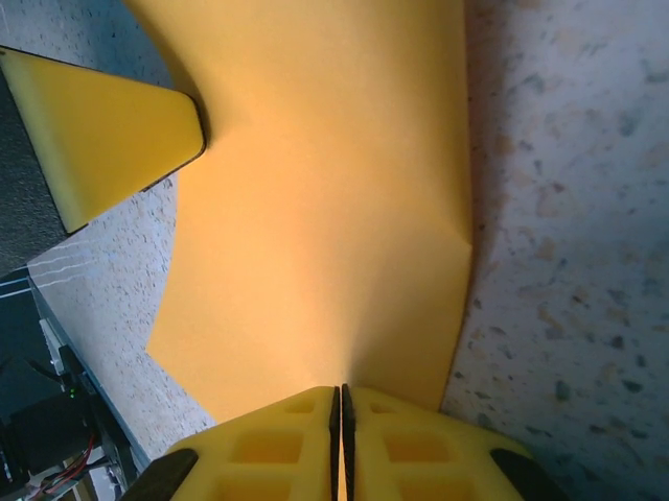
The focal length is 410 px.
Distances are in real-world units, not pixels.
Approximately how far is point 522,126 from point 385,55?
0.02 metres

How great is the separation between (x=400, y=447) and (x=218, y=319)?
82 mm

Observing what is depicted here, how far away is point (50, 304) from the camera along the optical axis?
499 millimetres

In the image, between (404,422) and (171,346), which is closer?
(404,422)

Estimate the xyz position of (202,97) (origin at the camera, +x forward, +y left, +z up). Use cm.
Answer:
(10.3, 3.4, 4.0)

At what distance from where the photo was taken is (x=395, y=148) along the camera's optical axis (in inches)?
2.55

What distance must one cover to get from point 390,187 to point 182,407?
0.18 metres

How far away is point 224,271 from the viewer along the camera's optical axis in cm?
12.2

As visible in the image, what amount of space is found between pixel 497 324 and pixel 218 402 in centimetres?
12.6

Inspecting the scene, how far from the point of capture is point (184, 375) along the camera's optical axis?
0.586ft

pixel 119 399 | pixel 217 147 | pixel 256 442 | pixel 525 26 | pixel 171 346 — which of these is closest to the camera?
pixel 525 26

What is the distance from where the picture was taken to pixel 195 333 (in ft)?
0.50

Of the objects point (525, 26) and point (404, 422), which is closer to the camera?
point (525, 26)

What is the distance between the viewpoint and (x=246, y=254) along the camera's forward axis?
0.11m

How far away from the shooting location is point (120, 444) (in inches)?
14.25

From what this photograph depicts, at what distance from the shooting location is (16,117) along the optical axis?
76 millimetres

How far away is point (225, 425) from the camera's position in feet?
0.23

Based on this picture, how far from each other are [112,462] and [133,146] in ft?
1.36

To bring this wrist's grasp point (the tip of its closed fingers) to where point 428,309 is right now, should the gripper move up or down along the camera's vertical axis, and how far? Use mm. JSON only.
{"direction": "up", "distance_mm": 25}

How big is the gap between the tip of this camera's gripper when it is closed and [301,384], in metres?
0.02

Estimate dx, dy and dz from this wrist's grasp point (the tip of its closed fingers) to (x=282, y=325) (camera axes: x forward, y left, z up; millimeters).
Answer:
(13, 15, 16)

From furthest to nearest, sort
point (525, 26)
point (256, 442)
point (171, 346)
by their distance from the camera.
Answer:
1. point (171, 346)
2. point (256, 442)
3. point (525, 26)

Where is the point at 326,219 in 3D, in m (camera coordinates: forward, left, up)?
(0.082, 0.002, 0.007)

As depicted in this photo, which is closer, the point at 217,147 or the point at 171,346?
the point at 217,147

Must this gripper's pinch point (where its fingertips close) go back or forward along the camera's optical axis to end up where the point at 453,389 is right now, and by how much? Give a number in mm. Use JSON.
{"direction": "back", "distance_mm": 21}

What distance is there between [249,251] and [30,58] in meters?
0.06

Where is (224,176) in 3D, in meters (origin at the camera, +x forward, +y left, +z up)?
(0.107, 0.029, 0.020)
